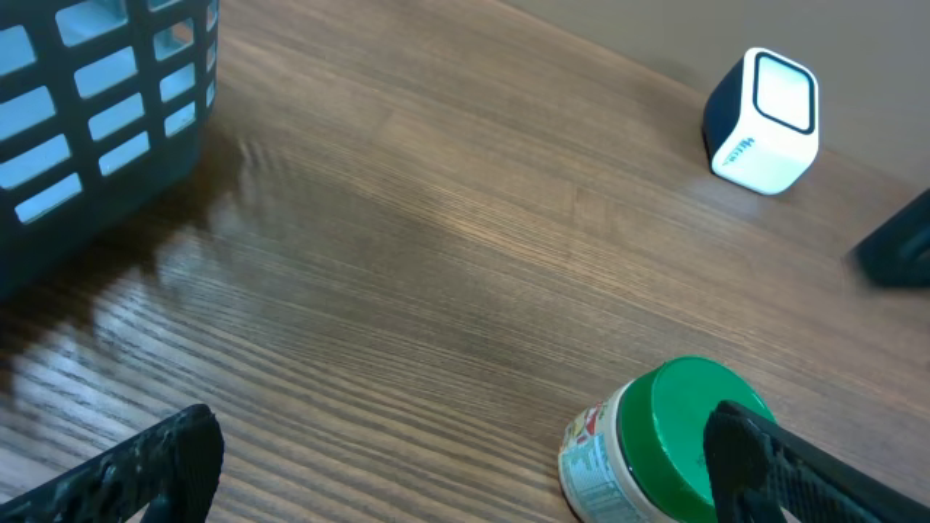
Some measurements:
Advance the TCP 0.04 m along its approach direction: would it remain short of the jar? -> yep
Should you shift left or right to be lined up with the jar? -> right
In the gripper's frame of reference, is the jar up or down from the jaws' axis, and how much? -> down: 0.088 m
